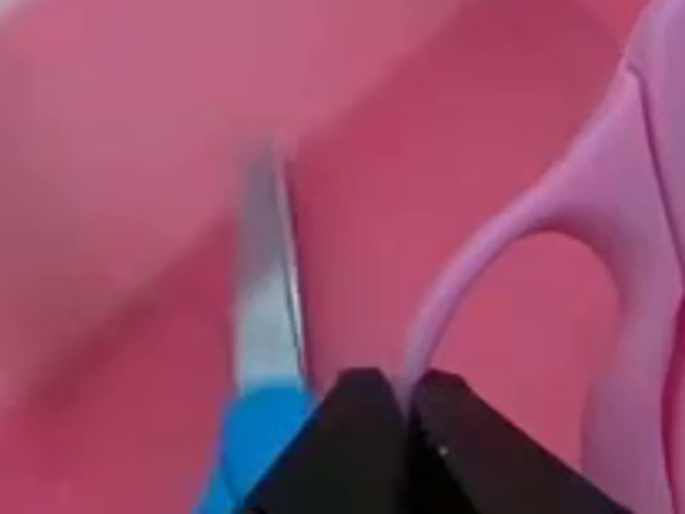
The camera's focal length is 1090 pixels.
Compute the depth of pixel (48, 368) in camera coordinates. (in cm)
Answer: ~20.7 cm
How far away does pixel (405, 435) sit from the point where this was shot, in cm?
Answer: ~9.1 cm
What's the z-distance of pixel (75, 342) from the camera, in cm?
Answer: ~20.7 cm
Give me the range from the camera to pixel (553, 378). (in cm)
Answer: ~18.4 cm
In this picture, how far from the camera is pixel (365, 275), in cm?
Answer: ~19.9 cm
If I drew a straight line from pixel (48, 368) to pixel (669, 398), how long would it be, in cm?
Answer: ~13.1 cm
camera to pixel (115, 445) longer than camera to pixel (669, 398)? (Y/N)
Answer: Y
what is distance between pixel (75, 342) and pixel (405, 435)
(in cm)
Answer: ~12.9 cm
